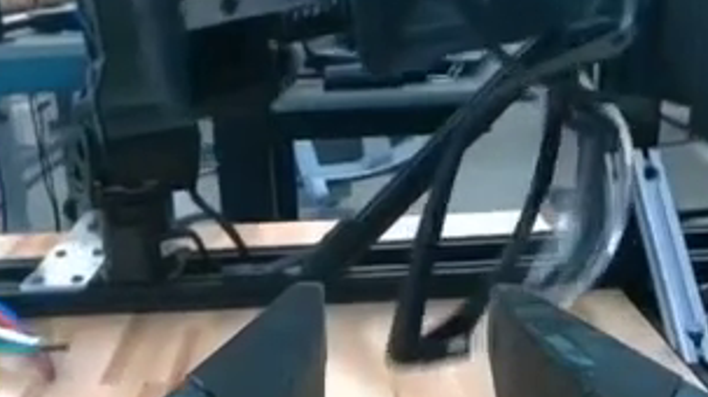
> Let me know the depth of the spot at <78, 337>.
521 millimetres
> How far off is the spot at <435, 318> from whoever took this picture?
533 millimetres
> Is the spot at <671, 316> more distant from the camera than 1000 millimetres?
no
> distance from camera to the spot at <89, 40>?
521 millimetres
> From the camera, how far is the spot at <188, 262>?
587 millimetres
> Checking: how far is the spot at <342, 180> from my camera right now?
2509 millimetres
